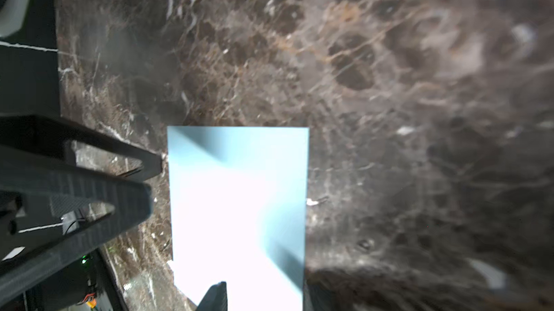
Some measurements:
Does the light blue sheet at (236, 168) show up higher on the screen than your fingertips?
Yes
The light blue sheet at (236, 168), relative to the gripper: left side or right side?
Left
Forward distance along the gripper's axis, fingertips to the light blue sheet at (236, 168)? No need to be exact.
45 mm
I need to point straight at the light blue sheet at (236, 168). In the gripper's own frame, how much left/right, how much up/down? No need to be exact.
14 mm left; 31 mm up
